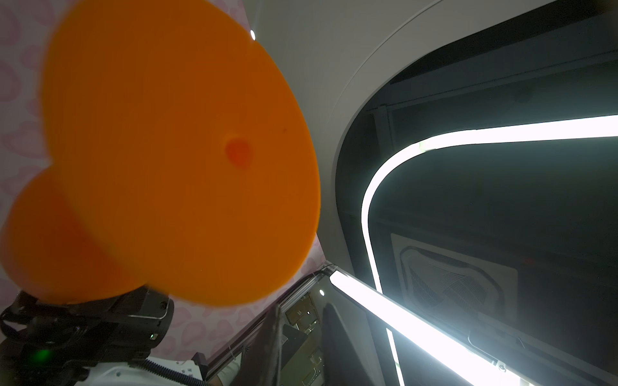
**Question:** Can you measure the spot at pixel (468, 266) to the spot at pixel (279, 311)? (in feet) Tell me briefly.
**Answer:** ~7.3 ft

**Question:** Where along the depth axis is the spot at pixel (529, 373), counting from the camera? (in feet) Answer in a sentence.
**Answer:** I'd say 1.3 ft.

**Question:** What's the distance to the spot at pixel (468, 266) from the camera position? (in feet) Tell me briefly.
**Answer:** Roughly 5.8 ft from the viewpoint.

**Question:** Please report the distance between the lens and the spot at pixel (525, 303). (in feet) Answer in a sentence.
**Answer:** I'd estimate 5.1 ft.

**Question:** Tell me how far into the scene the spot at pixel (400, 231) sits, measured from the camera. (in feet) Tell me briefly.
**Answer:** Maybe 7.2 ft.

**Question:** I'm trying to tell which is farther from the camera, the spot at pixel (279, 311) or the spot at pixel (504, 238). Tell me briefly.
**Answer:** the spot at pixel (504, 238)

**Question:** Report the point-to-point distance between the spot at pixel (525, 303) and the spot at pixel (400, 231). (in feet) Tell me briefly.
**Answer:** Just about 3.1 ft.

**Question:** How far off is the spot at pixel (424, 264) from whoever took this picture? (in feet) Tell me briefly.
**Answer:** Somewhere near 6.8 ft.

